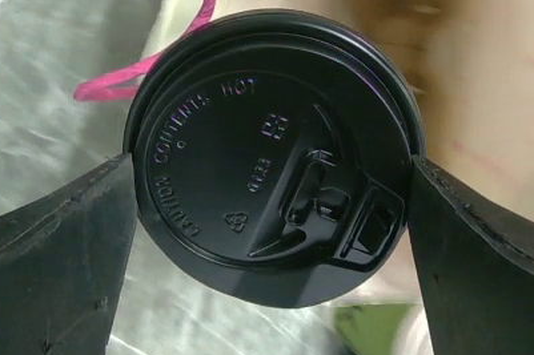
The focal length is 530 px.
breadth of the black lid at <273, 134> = 7.8cm
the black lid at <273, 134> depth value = 13.9cm
